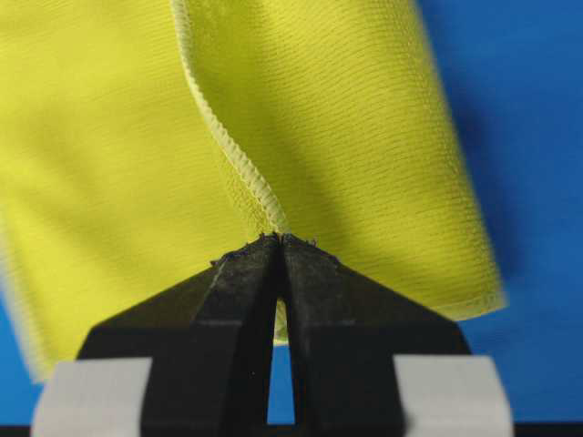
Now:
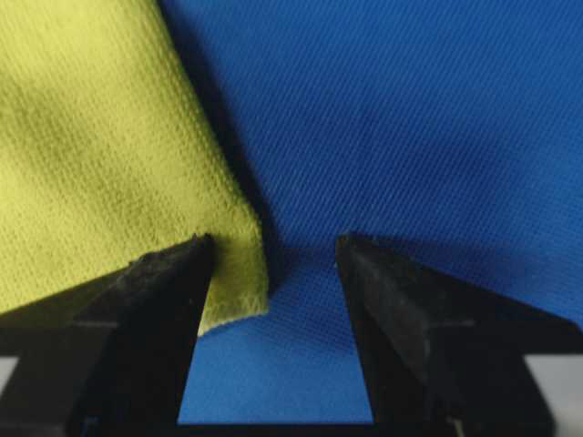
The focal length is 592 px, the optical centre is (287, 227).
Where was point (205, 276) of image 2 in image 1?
on the gripper
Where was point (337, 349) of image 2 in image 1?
hidden
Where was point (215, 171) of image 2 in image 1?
moved
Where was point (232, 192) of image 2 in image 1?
moved
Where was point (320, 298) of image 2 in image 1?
hidden
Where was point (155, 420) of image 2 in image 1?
on the gripper
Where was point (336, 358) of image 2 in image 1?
hidden
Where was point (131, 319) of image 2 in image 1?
on the gripper
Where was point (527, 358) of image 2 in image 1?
on the gripper
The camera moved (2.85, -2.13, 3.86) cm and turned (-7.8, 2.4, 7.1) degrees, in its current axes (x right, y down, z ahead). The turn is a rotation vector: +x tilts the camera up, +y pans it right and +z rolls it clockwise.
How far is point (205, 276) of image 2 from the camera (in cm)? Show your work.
Same point in image 1: it moves with the camera, so can't triangulate
Estimated depth ≈ 14.7 cm
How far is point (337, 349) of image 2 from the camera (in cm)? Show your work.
Same point in image 1: hidden, so can't triangulate
Estimated depth ≈ 17.3 cm
